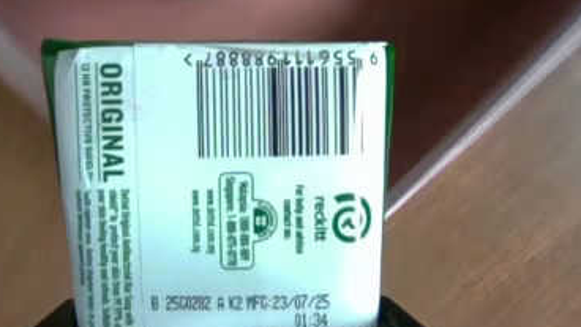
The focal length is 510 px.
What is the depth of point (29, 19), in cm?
26.3
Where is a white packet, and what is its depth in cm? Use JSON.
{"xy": [221, 139], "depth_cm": 6.8}
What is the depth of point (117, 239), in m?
0.070
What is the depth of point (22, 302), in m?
0.298
